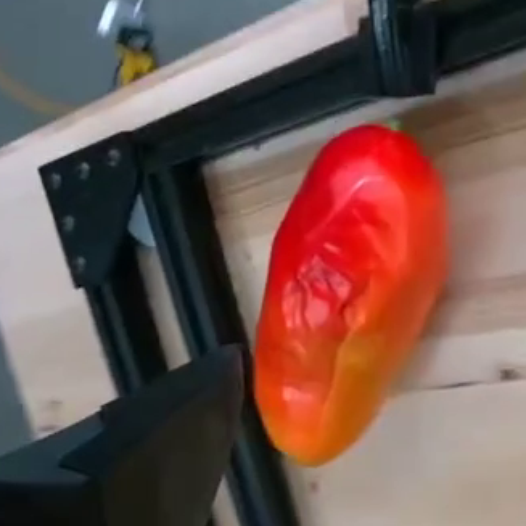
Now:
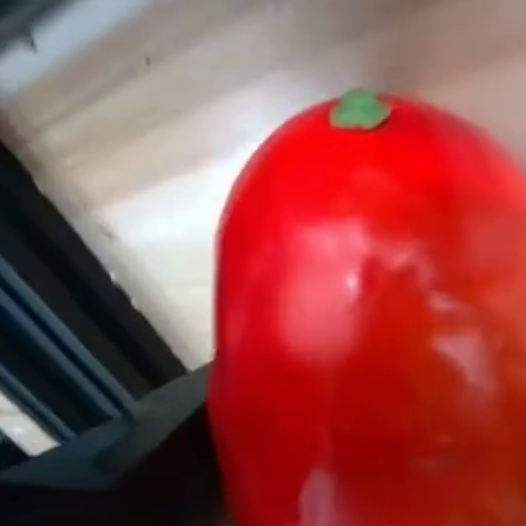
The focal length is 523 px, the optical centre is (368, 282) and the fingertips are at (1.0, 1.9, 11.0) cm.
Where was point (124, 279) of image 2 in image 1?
[241, 289]
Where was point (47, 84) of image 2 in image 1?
[256, 166]
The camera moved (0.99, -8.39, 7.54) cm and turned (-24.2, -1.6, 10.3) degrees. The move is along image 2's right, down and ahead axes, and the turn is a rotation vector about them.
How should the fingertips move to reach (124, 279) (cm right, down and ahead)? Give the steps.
Same point in image 1: (241, 289)
Lens distortion: small
With the camera's turn undone = (241, 289) rotated by (24.2, 1.6, -10.3) degrees = (230, 82)
Shift in y = 82 - 279 = -197 px
Pixels from centre = 82 - 282 = -200 px
Depth = (focal length * move down - pixels from centre * move ahead) / shift = (523 * (-8.39) - (-200) * 7.54) / (-197) = (-4387.97 - (-1508)) / (-197) = -2879.97 / (-197) = 14.6 cm
Right of the camera = (x - centre x) * depth / focal length = (124 - 368) * 14.6 / 523 = -6.8 cm
Down from the camera = (y - centre y) * depth / focal length = (279 - 282) * 14.6 / 523 = -0.1 cm
From the fingertips = (right, down, depth) - fingertips = (-6.8, -0.1, 14.6) - (1.0, 1.9, 11.0) = (-7.8, -2.0, 3.6) cm
Would closing now pinch that exact spot? no
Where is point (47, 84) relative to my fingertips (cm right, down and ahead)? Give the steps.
Same point in image 1: (256, 166)
Lens distortion: small
With the camera's turn undone = (256, 166) rotated by (24.2, 1.6, -10.3) degrees = (205, -77)
Shift in y = -77 - 84 = -161 px
Pixels from centre = -77 - 282 = -359 px
Depth = (focal length * move down - pixels from centre * move ahead) / shift = (523 * (-8.39) - (-359) * 7.54) / (-161) = (-4387.97 - (-2706.86)) / (-161) = -1681.11 / (-161) = 10.4 cm
Right of the camera = (x - centre x) * depth / focal length = (47 - 368) * 10.4 / 523 = -6.4 cm
Down from the camera = (y - centre y) * depth / focal length = (84 - 282) * 10.4 / 523 = -3.9 cm
From the fingertips = (right, down, depth) - fingertips = (-6.4, -3.9, 10.4) - (1.0, 1.9, 11.0) = (-7.4, -5.8, -0.6) cm
Would closing now pinch that exact spot? no
